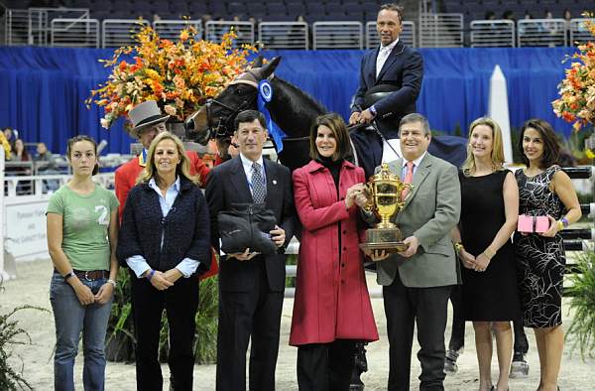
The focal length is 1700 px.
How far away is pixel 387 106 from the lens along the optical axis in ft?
34.7

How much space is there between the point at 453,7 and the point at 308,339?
3944 centimetres

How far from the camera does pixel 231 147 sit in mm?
10109

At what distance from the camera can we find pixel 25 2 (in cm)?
4681

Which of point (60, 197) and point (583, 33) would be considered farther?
point (583, 33)

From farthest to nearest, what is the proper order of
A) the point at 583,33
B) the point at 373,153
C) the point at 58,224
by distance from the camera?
the point at 583,33, the point at 373,153, the point at 58,224

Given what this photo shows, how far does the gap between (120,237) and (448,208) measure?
1599mm

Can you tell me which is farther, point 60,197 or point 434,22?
point 434,22

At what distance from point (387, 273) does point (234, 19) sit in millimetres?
36348

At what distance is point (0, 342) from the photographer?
8977 millimetres

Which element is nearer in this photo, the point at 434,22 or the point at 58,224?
the point at 58,224

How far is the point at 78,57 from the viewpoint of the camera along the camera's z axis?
41.7 metres

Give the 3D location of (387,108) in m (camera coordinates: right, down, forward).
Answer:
(0.56, -0.54, 10.59)

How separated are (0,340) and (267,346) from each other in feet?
5.15

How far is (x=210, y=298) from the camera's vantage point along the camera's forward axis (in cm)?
1187

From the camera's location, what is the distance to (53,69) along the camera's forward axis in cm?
4175

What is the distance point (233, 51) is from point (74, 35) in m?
28.6

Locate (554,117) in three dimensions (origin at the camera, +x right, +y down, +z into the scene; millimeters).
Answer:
(6755, -2043, 44687)

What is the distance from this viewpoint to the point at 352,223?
27.8ft

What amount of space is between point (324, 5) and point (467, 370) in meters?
36.2

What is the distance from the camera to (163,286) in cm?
799

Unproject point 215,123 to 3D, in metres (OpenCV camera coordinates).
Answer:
(-0.47, -0.42, 9.86)

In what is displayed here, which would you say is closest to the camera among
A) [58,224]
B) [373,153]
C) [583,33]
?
[58,224]
